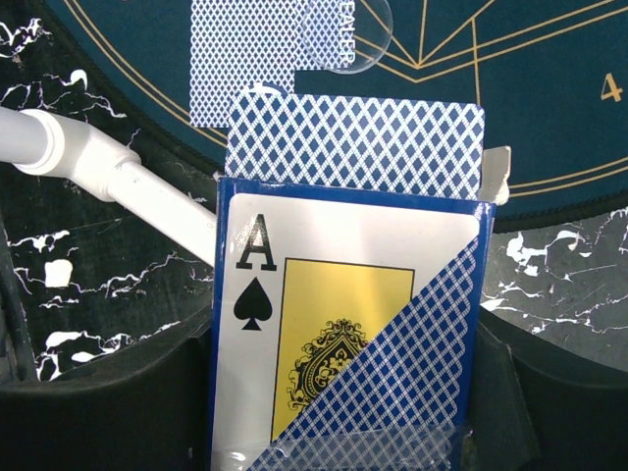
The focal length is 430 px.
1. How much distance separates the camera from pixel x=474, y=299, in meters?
0.099m.
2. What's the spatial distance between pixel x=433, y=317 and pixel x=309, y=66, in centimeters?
18.8cm.
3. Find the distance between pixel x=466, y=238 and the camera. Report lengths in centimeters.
9.8cm.
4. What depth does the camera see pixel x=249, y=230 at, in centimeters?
10.1cm.
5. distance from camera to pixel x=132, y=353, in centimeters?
8.4cm.
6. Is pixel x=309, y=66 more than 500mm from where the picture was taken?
Nope.
